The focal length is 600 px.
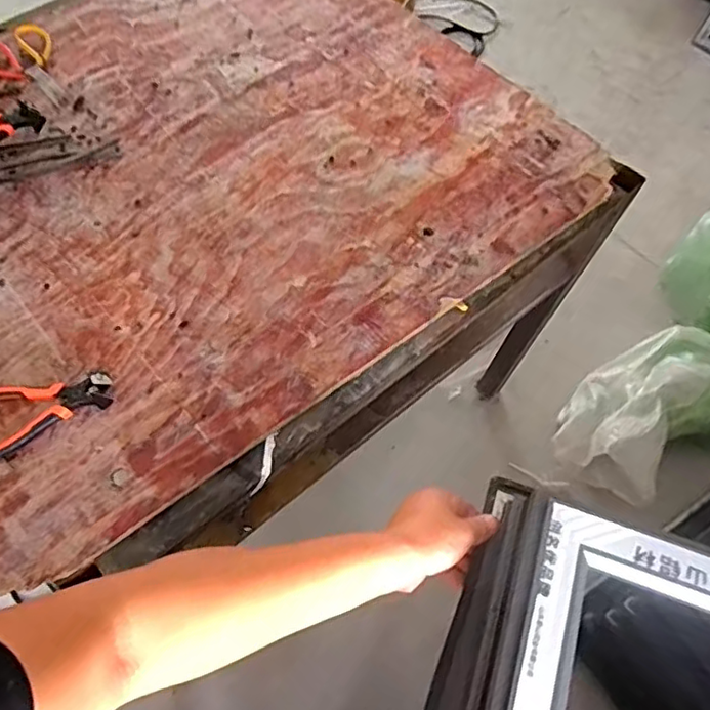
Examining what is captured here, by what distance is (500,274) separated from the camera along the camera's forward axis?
2.861 feet

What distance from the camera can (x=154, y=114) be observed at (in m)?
0.97

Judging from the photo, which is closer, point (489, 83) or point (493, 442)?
point (489, 83)

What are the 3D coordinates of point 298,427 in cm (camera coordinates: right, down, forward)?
(-7.2, 9.1, 73.9)

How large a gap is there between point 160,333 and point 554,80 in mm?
1995

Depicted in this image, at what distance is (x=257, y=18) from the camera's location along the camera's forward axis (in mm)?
1101

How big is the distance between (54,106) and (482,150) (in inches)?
27.34

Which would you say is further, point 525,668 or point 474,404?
point 474,404

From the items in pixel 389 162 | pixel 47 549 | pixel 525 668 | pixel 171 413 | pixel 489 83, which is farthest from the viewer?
pixel 489 83

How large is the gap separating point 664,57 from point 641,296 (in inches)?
40.75

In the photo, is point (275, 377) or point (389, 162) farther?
point (389, 162)

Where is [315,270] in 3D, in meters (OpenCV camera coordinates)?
(-0.059, -0.116, 0.844)

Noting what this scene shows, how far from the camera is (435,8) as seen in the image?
2.32m

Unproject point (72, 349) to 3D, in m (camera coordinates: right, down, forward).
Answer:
(-0.368, -0.007, 0.744)

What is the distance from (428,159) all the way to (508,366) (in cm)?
68.4

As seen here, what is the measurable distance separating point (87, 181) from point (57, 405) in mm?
391

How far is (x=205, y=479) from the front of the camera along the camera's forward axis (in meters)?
0.69

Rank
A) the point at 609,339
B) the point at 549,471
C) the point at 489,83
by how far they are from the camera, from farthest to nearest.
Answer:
the point at 609,339
the point at 549,471
the point at 489,83

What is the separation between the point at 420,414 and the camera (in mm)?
1610

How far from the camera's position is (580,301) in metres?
1.81

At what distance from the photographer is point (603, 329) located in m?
1.78

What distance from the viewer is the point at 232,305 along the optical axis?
802mm

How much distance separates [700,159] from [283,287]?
1746 millimetres
